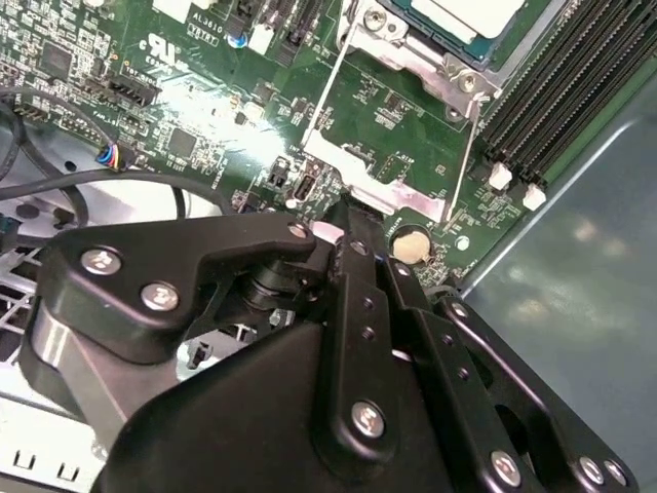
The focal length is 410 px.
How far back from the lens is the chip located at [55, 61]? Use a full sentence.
The image puts the chip located at [55, 61] at a depth of 0.169 meters.
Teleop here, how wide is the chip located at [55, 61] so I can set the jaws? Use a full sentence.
From the image, the width of the chip located at [55, 61] is estimated at 0.012 meters.
